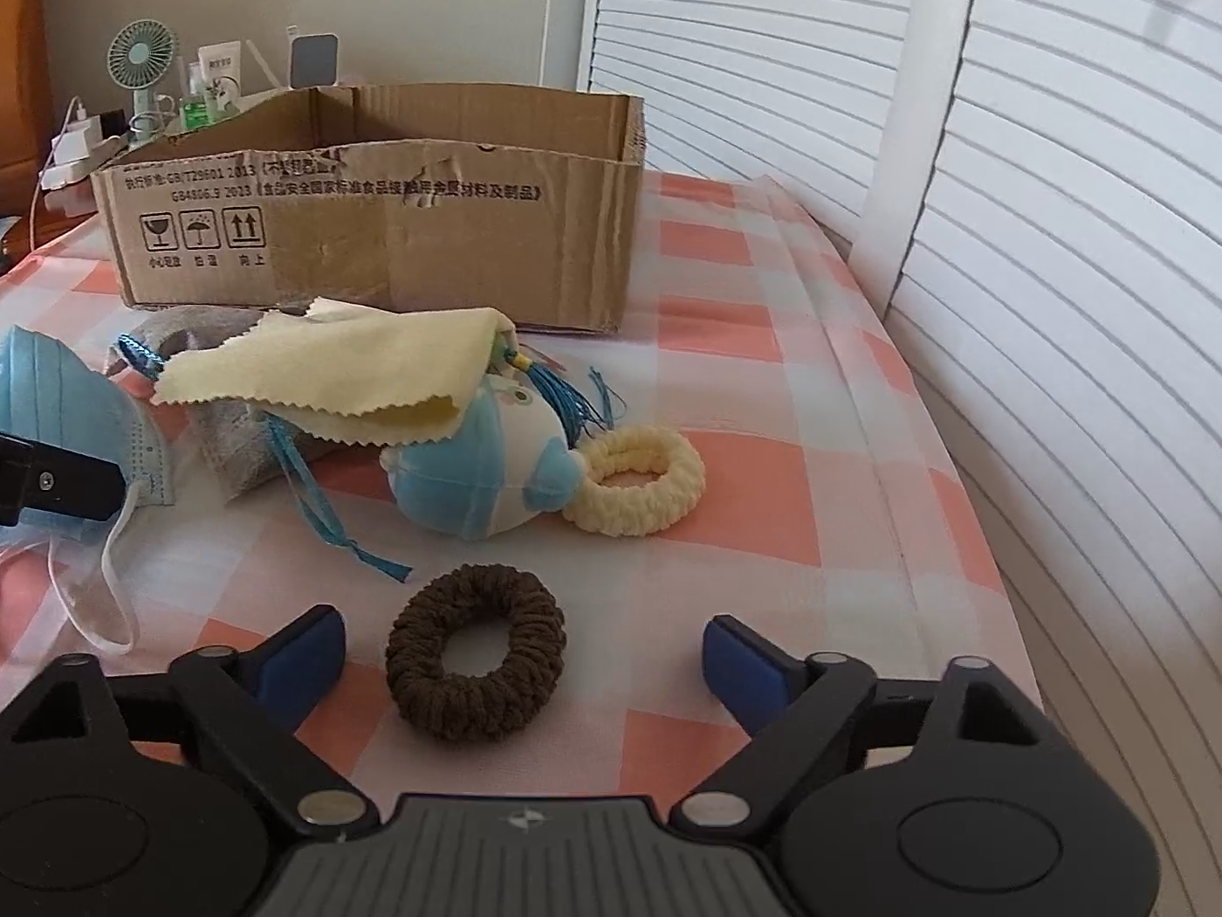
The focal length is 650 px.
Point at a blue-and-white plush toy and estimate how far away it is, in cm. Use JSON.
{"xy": [505, 466], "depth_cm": 15.8}
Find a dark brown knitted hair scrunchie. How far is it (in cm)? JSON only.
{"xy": [457, 707], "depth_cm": 12.7}
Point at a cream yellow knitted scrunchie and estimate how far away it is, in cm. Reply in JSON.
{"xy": [632, 510], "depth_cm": 17.8}
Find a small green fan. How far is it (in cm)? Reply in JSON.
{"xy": [142, 49], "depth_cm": 61.3}
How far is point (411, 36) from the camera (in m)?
0.858
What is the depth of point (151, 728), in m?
0.082
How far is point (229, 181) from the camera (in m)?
0.231
